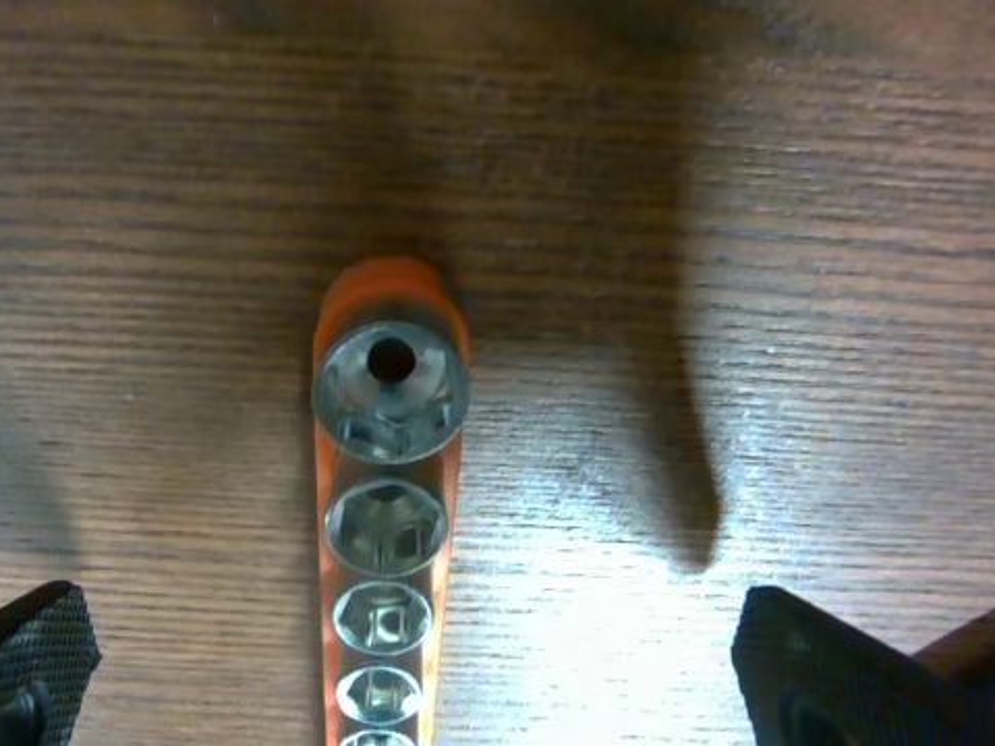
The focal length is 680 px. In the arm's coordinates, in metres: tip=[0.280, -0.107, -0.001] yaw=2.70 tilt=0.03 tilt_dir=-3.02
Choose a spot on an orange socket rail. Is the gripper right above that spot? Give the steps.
Orange socket rail: pixel (328, 593)
Where the gripper would land: (405, 617)
Offset right in the picture ≈ -0.010 m
Offset up in the picture ≈ 0.009 m
Picture right, in the arm's axes = (cos(yaw), sin(yaw)) = (cos(2.70), sin(2.70)) = (-0.904, 0.427)
Picture up, in the arm's axes = (-sin(yaw), cos(yaw)) = (-0.427, -0.904)
Move = offset right * picture right + offset up * picture up = -0.010 * (-0.904, 0.427) + 0.009 * (-0.427, -0.904) = (0.005, -0.012) m
Target = tip + move = (0.280, -0.107) + (0.005, -0.012) = (0.285, -0.119) m
Distance to move = sqrt(0.005^2 + (-0.012)^2) = 0.013 m
Lined up (within 0.02 m)? 0.013 < 0.02, so yes
